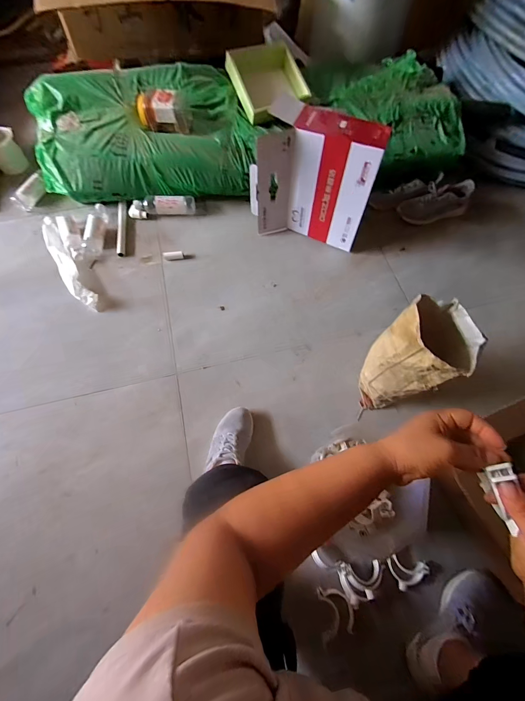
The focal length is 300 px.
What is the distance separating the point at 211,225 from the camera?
119.0 cm

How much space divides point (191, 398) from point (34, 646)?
2.047 feet

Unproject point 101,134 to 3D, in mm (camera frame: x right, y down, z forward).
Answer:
(-598, -802, 1103)

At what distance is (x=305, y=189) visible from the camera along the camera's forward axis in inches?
39.40

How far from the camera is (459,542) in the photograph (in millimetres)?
775

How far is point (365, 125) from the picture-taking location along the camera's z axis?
0.85 meters

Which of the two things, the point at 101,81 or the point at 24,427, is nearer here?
the point at 24,427

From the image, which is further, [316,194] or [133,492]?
[316,194]

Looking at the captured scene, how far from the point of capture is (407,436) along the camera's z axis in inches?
12.11

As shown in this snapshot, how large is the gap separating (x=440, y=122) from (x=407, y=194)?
24.6 cm

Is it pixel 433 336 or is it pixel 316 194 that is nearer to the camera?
pixel 433 336

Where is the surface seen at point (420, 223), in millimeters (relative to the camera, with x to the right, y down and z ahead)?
(620, -499, 1165)

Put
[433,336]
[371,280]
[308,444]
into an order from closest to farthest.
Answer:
[433,336], [308,444], [371,280]

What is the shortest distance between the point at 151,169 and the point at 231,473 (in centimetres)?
114.4

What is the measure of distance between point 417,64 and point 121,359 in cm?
145.6

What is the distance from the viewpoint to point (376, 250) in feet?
3.80

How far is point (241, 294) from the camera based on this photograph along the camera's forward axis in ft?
3.40

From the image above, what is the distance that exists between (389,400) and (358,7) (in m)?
1.51

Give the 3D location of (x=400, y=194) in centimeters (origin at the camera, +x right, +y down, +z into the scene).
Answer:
(54.7, -61.4, 117.3)

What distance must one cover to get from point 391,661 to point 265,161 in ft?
4.39

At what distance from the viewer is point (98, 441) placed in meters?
0.82

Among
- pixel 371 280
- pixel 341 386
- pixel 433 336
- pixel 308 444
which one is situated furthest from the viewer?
pixel 371 280

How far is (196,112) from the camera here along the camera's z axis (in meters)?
1.11
